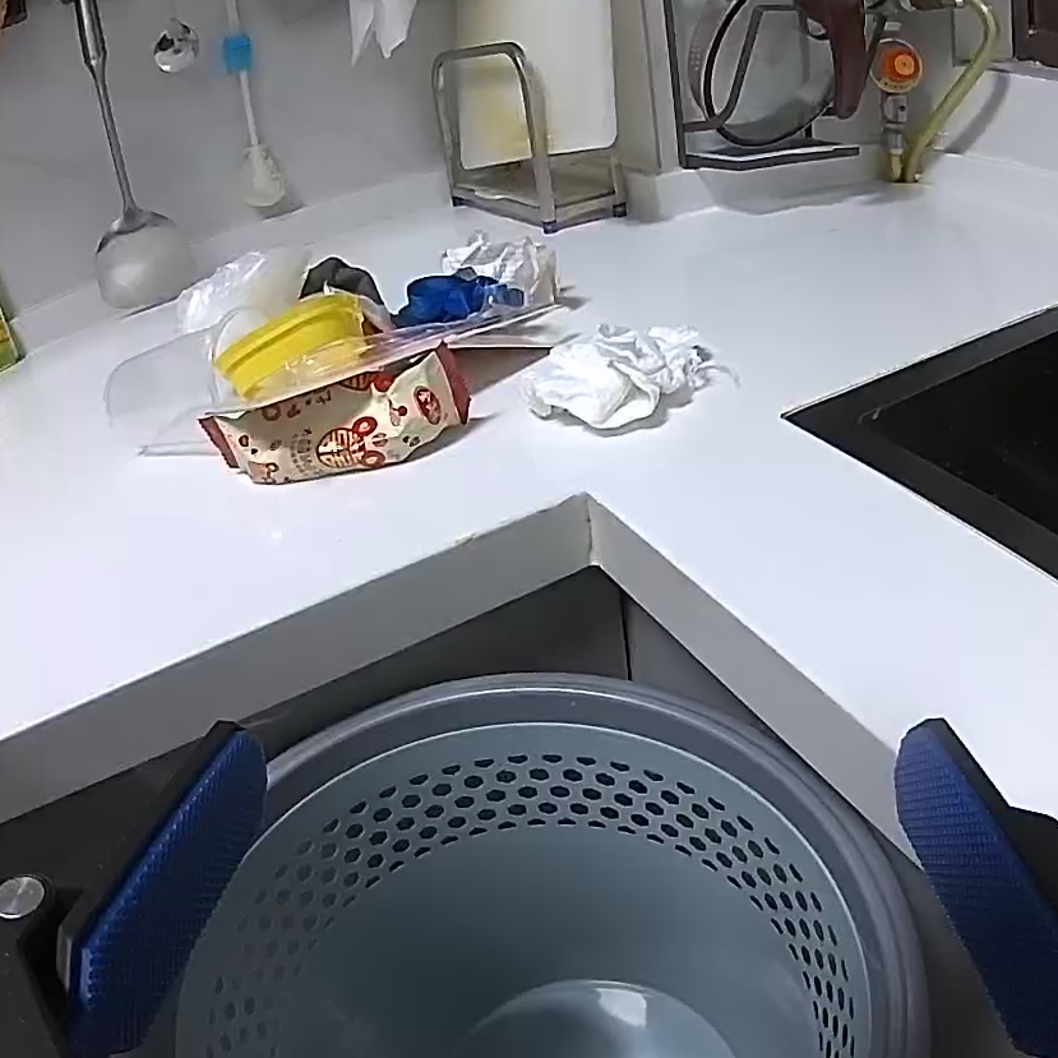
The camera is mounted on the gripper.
[INFO] the red-and-white snack wrapper width (real): 4cm
[INFO] the red-and-white snack wrapper distance from viewpoint: 33cm
